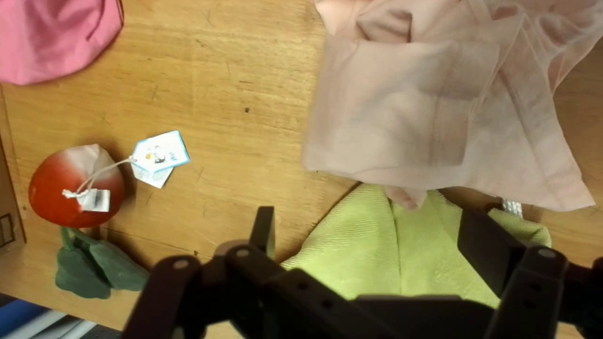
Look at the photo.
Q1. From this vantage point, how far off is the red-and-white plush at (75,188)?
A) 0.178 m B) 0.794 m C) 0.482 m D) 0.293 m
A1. D

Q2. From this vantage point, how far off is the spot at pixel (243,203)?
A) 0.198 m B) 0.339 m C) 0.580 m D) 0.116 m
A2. B

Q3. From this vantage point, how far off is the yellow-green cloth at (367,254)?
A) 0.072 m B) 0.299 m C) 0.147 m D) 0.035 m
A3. B

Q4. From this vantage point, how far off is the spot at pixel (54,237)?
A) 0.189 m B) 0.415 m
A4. B

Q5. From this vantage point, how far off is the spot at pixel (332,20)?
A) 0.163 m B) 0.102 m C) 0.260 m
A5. C

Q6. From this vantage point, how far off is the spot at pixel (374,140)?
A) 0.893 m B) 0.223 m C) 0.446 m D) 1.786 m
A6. B

